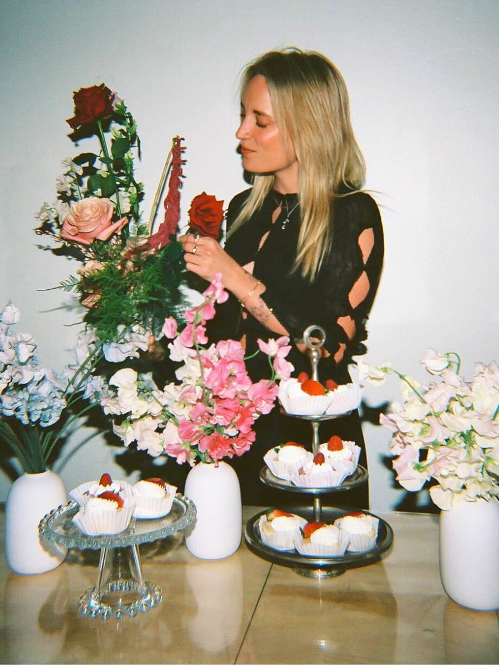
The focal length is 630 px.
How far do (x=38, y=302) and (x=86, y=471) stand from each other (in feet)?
2.10

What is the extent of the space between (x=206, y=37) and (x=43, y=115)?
64cm

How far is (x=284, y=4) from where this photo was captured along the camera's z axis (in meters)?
2.01

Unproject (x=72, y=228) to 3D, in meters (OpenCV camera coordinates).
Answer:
(-0.44, -0.26, 1.56)

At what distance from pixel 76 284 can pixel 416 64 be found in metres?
1.27

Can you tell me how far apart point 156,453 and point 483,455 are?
0.60 meters

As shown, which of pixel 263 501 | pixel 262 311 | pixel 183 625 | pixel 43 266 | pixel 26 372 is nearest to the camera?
pixel 183 625

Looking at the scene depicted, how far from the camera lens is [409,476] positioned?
1.04 meters

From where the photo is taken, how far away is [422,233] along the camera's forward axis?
2008mm

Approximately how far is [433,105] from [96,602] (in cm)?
169

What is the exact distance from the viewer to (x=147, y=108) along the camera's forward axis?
214cm

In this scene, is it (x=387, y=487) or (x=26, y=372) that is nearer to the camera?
(x=26, y=372)

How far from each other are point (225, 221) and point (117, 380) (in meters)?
1.02

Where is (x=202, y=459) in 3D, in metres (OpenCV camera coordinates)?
(-0.09, 0.24, 1.21)

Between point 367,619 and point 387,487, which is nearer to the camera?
point 367,619

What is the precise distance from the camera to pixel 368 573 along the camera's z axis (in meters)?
1.17

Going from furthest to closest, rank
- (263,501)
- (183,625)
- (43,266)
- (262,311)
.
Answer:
(43,266) → (263,501) → (262,311) → (183,625)

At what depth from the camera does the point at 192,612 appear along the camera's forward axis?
1.04 metres

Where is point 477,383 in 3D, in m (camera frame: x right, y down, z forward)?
(0.37, 0.08, 1.03)

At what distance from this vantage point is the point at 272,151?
1.79m

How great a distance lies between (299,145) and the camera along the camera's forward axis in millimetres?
1770

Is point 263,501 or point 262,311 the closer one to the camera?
point 262,311

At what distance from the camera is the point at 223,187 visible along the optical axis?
2.12 metres
